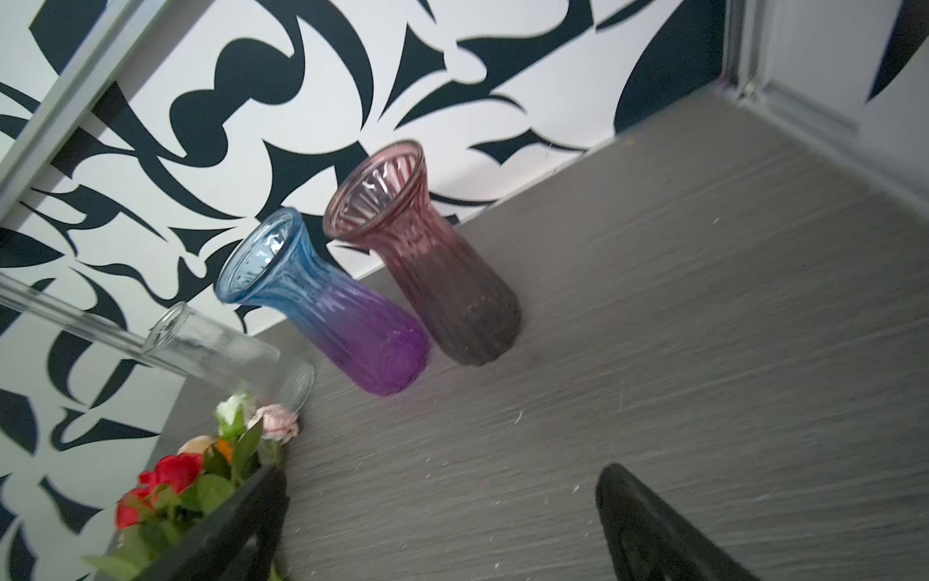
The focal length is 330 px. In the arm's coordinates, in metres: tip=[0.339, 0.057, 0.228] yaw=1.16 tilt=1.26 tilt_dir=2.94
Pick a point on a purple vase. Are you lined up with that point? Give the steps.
Purple vase: pixel (366, 333)
Where the gripper would land if lowered straight down: (605, 554)
Gap right in the image ≈ -0.170 m
Gap up in the image ≈ 0.181 m
Image right, in the arm's axes = (cos(yaw), sin(yaw)) = (cos(1.16), sin(1.16)) = (0.399, 0.917)
Image up, in the arm's axes = (-sin(yaw), cos(yaw)) = (-0.917, 0.399)
Move = gap right × image right + gap up × image up = -0.170 × (0.399, 0.917) + 0.181 × (-0.917, 0.399) = (-0.234, -0.084) m
Target = tip + move = (0.339, 0.057) + (-0.234, -0.084) = (0.105, -0.027) m
Distance to move = √((-0.234)² + (-0.084)²) = 0.249 m
Lined up (within 0.02 m)? 0.249 ≥ 0.02, so no
